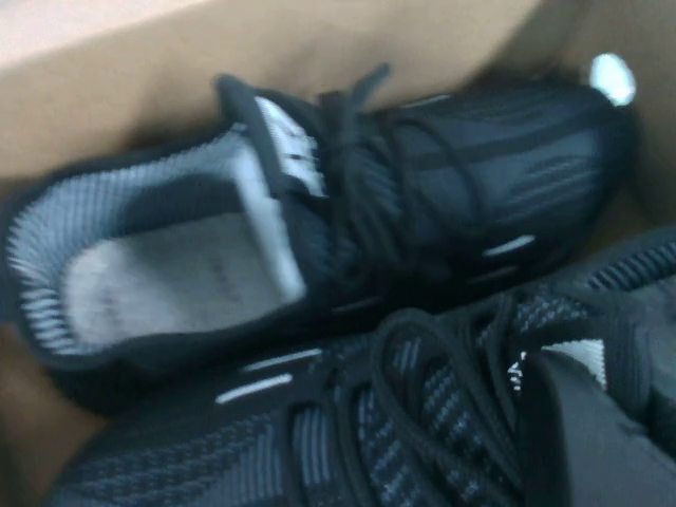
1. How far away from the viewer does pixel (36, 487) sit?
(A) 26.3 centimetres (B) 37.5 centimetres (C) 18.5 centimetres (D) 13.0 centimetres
A
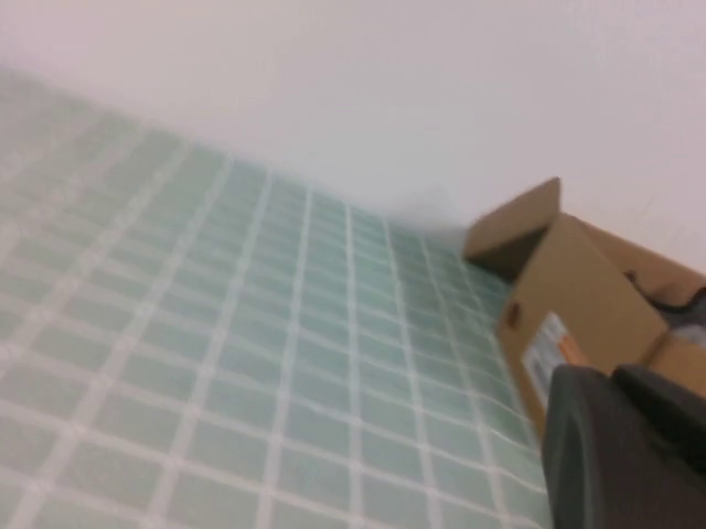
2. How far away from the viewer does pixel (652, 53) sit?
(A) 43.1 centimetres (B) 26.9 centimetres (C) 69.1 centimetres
C
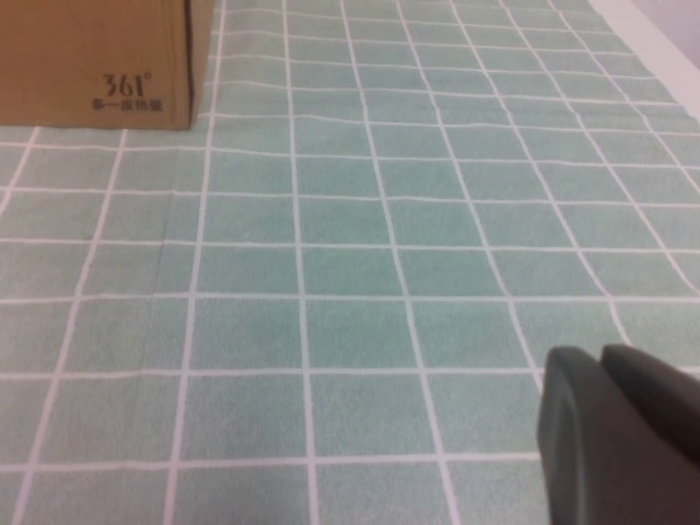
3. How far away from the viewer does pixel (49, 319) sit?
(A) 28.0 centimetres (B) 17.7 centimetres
A
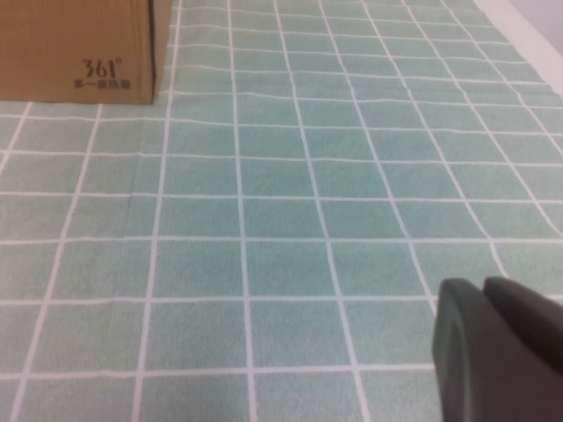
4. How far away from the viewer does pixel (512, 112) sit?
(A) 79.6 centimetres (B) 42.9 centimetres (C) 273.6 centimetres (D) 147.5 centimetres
B
